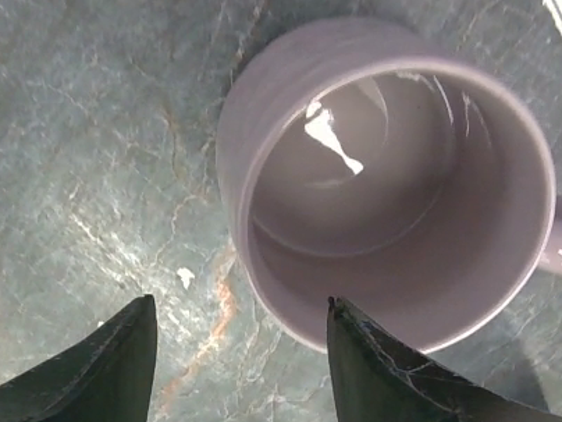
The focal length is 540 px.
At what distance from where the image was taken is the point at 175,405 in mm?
273

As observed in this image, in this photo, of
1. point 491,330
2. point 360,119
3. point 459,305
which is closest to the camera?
point 459,305

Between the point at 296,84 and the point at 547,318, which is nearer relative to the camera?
the point at 296,84

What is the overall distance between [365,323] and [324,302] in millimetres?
71

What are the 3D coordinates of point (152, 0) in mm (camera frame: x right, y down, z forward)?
(-48, -78, 205)

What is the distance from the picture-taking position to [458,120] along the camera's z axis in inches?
9.05

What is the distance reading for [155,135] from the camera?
22.3 cm

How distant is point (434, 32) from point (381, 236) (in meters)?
0.085

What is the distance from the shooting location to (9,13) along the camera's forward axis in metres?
0.202

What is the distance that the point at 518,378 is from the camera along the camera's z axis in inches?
11.31

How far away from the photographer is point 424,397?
0.268ft

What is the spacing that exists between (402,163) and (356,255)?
44 mm

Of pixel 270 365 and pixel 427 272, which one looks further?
pixel 270 365

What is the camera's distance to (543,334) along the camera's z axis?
27.8 centimetres

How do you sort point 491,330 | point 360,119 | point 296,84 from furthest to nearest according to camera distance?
point 491,330, point 360,119, point 296,84

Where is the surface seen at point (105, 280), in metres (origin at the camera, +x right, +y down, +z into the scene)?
(-0.081, 0.032, 0.244)

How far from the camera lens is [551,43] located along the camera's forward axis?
0.226 m

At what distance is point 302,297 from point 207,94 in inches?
3.59

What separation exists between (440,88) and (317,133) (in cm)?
5.2

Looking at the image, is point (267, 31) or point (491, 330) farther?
point (491, 330)

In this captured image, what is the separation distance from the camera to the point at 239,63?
0.713 feet

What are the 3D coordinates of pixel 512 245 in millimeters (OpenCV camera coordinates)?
(70, 11, 168)
